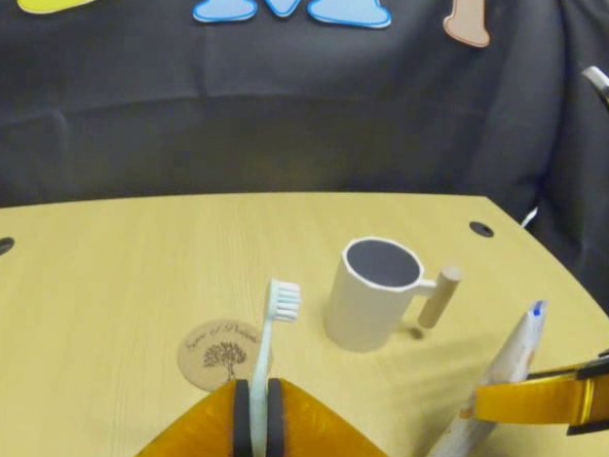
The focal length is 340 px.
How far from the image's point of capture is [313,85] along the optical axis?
0.560 meters

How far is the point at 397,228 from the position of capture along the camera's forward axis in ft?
2.008

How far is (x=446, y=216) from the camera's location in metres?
0.678

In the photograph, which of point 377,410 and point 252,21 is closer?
point 377,410

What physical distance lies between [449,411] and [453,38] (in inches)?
29.93

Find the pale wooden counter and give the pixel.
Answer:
(50, 354)

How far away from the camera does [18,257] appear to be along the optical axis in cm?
41.3

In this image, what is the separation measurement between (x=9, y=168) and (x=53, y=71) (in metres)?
0.263

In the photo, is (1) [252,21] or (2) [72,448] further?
(1) [252,21]

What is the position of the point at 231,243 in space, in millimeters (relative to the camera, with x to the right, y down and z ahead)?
(-120, 29, 526)

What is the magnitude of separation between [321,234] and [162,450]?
0.512 metres

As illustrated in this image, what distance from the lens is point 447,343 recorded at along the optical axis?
37.7cm

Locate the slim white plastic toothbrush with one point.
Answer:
(268, 340)

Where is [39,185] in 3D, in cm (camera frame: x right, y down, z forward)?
(-55.4, -11.6, 51.6)

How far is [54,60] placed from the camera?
402mm

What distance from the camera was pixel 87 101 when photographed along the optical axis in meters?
0.471

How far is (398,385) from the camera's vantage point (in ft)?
1.026

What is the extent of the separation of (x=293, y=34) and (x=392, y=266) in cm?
49.2

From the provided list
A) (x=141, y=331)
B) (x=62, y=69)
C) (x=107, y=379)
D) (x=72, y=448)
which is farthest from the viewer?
(x=62, y=69)
